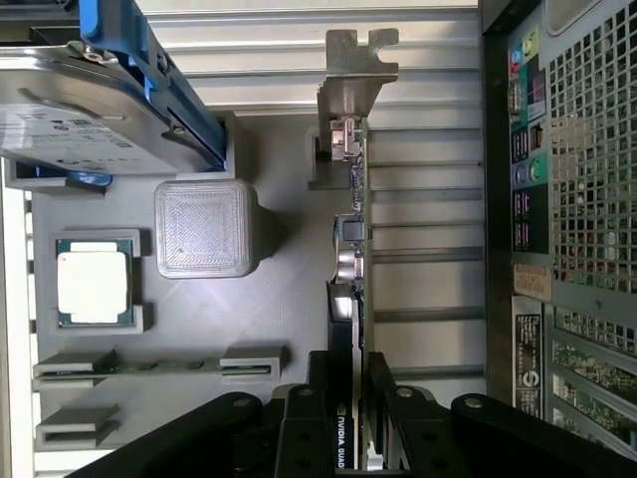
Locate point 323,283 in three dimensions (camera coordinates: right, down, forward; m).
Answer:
(0.003, 0.026, 0.254)

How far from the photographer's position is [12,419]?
0.26 metres

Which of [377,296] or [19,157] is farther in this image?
[377,296]

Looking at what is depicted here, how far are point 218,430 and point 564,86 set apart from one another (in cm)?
20.6

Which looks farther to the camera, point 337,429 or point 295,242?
point 295,242

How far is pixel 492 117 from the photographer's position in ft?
0.77

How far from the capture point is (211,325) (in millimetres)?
252

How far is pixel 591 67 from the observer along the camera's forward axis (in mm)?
168

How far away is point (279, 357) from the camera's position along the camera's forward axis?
0.23m

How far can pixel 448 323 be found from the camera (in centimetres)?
26.0

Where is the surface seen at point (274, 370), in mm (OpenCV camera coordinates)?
(-26, 75, 232)

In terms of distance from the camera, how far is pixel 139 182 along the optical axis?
0.813 feet

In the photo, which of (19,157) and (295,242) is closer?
(19,157)

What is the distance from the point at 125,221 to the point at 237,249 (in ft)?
0.55

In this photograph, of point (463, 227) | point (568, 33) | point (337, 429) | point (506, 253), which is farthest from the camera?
point (463, 227)

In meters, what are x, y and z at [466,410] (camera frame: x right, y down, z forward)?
(0.039, 0.044, 0.103)

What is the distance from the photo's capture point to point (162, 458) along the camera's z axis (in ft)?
0.27

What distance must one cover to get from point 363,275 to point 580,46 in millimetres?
143

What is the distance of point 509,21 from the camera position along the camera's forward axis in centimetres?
22.2

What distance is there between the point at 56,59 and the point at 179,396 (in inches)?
8.26

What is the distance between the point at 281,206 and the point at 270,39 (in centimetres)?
11.1

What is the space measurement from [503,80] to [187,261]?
0.22m

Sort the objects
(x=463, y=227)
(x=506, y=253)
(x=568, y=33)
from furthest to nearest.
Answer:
1. (x=463, y=227)
2. (x=506, y=253)
3. (x=568, y=33)
